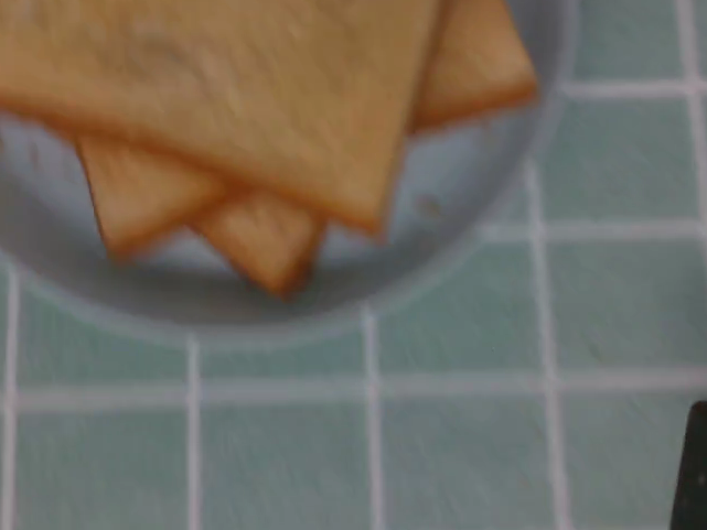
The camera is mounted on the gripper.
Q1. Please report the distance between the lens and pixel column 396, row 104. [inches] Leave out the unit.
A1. 8.9

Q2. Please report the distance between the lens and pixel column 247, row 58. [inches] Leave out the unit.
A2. 8.9

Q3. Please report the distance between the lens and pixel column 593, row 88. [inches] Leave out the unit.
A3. 11.2

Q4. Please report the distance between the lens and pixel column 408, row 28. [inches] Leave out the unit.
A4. 9.0

